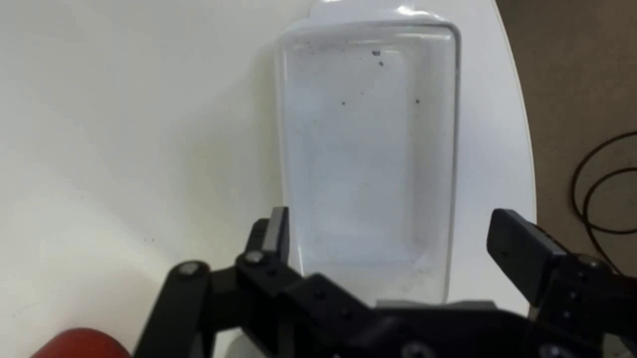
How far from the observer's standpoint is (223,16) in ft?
0.756

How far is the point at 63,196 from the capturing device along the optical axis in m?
0.277

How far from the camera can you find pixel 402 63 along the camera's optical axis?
0.739 ft

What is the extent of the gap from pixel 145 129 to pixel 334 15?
150 mm

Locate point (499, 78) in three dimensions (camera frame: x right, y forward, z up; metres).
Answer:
(0.111, 0.224, 0.062)

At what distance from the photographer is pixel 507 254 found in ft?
0.473

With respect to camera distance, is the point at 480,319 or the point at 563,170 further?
the point at 563,170

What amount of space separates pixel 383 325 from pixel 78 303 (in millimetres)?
319

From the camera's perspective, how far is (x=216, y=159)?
25.8cm

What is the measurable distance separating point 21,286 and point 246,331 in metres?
0.295

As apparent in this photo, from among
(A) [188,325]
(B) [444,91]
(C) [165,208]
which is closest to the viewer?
(A) [188,325]

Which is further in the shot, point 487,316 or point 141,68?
point 141,68

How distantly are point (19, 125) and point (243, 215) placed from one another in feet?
0.566

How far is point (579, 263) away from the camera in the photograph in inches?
4.44

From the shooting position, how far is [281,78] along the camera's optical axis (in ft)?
0.773

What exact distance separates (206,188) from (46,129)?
12.2 cm

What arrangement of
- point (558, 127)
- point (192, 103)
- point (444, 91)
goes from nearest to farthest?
point (444, 91)
point (192, 103)
point (558, 127)

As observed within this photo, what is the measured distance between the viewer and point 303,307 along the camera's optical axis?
0.088 meters

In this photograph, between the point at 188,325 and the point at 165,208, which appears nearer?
the point at 188,325

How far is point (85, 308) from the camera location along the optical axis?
305 mm

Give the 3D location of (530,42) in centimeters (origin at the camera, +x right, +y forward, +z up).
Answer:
(56.2, 97.5, 36.9)

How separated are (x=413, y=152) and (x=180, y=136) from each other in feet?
0.524

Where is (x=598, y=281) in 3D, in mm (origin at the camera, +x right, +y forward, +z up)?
(81, 106, -30)
